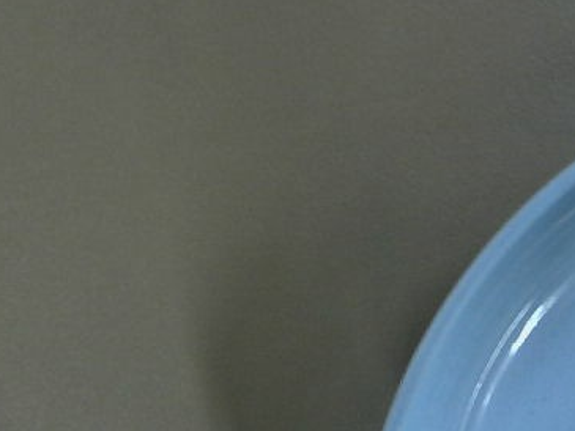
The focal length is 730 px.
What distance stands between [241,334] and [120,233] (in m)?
0.03

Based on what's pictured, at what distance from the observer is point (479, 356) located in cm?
15.4

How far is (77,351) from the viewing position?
156mm

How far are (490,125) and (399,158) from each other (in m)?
0.02

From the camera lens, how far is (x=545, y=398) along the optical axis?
0.503ft

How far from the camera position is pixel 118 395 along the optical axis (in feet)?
0.52

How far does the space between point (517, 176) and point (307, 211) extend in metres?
0.05

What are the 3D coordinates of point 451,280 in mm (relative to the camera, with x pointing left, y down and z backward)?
(-36, 14, -158)

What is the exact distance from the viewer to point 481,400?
0.15m

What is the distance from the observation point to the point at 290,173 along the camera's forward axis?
15.5 cm

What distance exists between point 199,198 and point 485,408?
0.245 ft

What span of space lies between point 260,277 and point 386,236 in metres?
0.03

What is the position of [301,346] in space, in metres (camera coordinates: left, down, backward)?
(-0.003, 0.028, -0.158)

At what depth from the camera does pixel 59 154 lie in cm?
15.3

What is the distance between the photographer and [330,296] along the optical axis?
0.515 feet

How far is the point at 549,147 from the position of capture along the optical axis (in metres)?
0.16

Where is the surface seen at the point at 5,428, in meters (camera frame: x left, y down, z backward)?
(0.059, 0.045, -0.157)

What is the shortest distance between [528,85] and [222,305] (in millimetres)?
81
